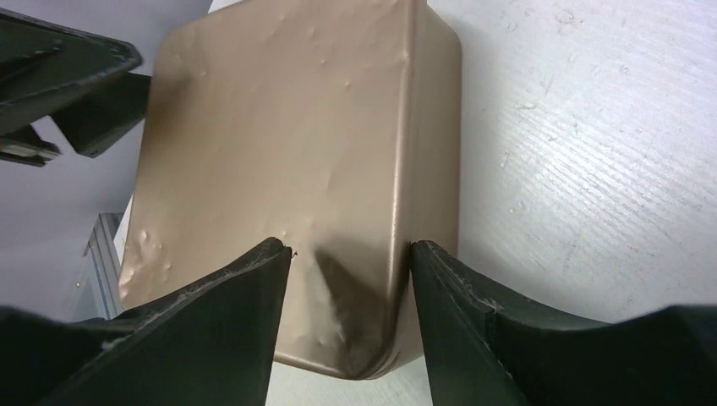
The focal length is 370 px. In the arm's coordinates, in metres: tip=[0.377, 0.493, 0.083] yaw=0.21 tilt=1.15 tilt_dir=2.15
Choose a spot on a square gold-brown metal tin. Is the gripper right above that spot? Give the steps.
Square gold-brown metal tin: at (302, 139)
Where the gripper would land: (348, 247)
Offset right in the image: about -0.021 m
Offset up in the image: about 0.047 m
Image right, in the arm's axes = (cos(yaw), sin(yaw)) = (cos(0.21), sin(0.21)) = (0.978, 0.208)
Image up, in the arm's axes = (-sin(yaw), cos(yaw)) = (-0.208, 0.978)
Move = offset right * image right + offset up * image up = -0.021 * (0.978, 0.208) + 0.047 * (-0.208, 0.978) = (-0.030, 0.042) m
Goal = tip + move = (0.377, 0.493) + (-0.030, 0.042) = (0.347, 0.535) m
Distance to move = sqrt((-0.030)^2 + 0.042^2) = 0.052 m
Lined up (within 0.02 m)? 0.052 >= 0.02, so no
